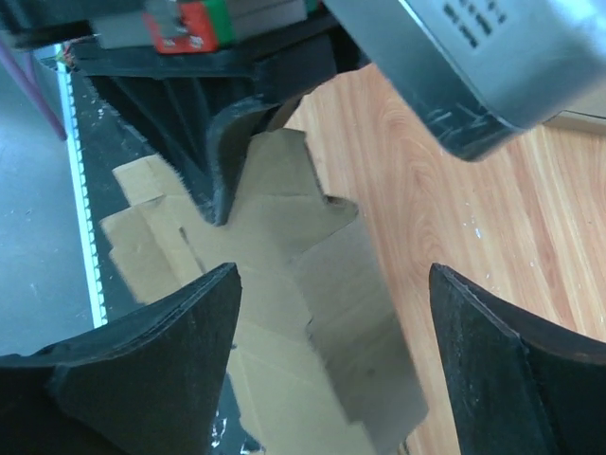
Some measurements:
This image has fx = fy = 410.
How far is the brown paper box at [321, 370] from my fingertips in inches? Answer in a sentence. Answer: The distance separating the brown paper box at [321, 370] from the fingertips is 1.7 inches.
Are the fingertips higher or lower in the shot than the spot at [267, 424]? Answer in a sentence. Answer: The fingertips are higher in the shot.
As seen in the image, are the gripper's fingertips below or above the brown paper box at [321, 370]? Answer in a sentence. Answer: The gripper's fingertips appear above the brown paper box at [321, 370] in the image.
